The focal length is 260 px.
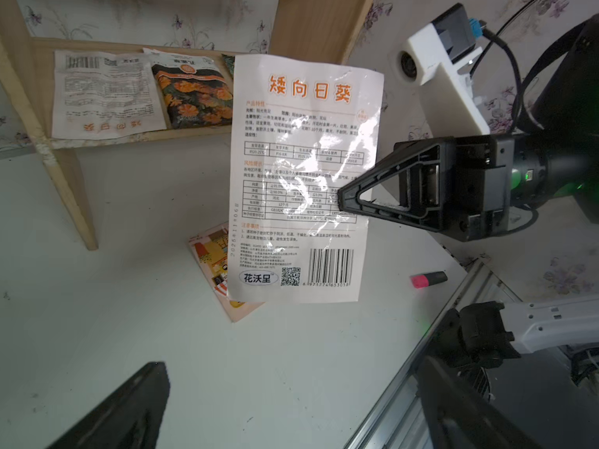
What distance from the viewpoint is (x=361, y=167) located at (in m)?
0.211

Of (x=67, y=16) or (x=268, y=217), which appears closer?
(x=268, y=217)

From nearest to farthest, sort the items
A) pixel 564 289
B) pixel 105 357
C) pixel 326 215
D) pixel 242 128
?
pixel 242 128 < pixel 326 215 < pixel 105 357 < pixel 564 289

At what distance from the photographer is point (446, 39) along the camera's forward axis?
18.1 centimetres

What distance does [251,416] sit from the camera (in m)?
0.379

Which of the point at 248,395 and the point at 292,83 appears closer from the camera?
the point at 292,83

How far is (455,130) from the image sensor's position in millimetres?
213

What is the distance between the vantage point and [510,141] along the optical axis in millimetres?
179

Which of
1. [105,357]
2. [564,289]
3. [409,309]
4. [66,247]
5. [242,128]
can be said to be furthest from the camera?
[564,289]

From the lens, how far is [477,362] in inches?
17.73

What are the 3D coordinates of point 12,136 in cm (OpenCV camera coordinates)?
(-54.0, -15.5, 48.3)

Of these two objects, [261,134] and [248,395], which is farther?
[248,395]

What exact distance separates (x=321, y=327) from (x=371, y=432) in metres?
0.164

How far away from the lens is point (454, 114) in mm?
204

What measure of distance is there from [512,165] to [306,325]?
0.383m

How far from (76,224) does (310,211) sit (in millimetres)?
363

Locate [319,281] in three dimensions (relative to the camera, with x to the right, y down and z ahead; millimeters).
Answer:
(16, 43, 215)

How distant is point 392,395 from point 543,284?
0.518m

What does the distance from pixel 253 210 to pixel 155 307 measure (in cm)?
31.7

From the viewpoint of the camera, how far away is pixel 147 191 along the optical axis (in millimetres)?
521

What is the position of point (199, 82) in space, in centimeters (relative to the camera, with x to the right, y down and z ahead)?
(-15.4, -20.5, 40.1)

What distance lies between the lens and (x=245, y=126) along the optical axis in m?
0.188

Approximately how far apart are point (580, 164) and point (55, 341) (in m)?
0.589
